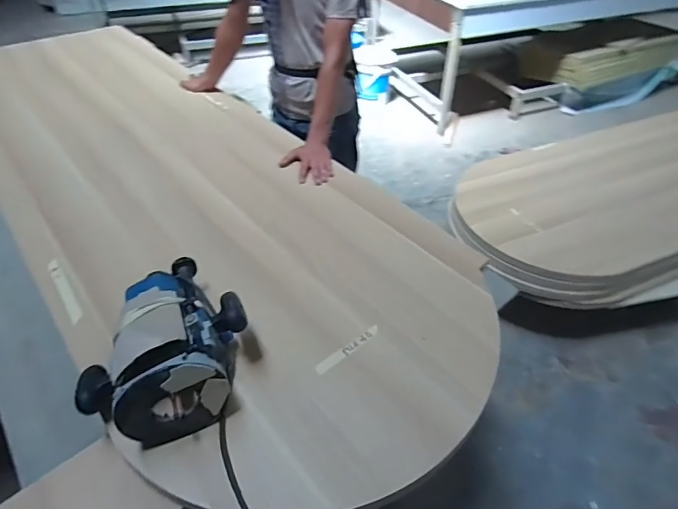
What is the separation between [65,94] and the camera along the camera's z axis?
1699 millimetres

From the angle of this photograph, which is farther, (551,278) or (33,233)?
(551,278)

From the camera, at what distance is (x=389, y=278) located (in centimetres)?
97.1

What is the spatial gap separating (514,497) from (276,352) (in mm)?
1052

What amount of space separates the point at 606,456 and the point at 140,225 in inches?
64.68

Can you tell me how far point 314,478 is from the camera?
0.68m

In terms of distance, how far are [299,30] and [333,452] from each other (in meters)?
1.18

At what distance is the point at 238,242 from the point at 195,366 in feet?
1.45

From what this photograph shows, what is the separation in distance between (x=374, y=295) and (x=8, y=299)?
0.83 metres

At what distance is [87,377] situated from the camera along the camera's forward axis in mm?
722

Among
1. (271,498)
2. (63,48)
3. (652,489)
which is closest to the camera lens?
(271,498)

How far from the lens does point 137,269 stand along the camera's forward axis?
38.57 inches

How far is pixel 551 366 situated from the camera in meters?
1.81

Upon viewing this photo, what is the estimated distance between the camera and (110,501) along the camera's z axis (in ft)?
2.20

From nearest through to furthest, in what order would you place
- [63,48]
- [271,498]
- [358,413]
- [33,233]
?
[271,498] → [358,413] → [33,233] → [63,48]

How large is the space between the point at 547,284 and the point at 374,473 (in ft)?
4.28

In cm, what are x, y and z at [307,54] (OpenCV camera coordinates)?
(-9.7, -62.9, 135.4)

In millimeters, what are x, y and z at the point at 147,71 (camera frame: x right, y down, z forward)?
(-799, -766, 1807)

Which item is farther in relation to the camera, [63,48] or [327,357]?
[63,48]

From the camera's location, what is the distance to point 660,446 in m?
1.58

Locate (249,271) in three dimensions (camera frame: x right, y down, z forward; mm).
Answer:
(-196, 34, 971)

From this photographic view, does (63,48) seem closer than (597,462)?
No

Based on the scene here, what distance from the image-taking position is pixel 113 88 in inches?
67.70
